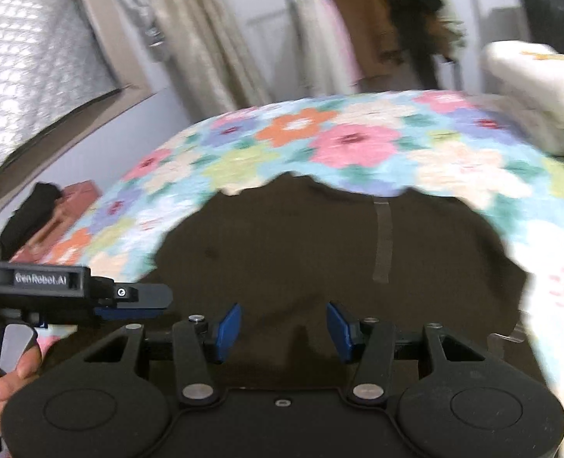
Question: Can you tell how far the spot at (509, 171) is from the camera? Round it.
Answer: 0.29 meters.

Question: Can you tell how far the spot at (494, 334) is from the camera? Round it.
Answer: 0.16 meters.

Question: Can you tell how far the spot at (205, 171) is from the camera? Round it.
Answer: 0.55 meters.

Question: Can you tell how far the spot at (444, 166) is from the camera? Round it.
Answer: 0.33 meters.

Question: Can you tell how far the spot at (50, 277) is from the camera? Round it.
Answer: 0.12 meters.

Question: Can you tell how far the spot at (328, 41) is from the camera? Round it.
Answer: 0.76 meters.

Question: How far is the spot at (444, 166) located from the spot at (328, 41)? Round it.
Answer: 0.66 meters.

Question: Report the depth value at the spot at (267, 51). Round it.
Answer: 1.23 meters.

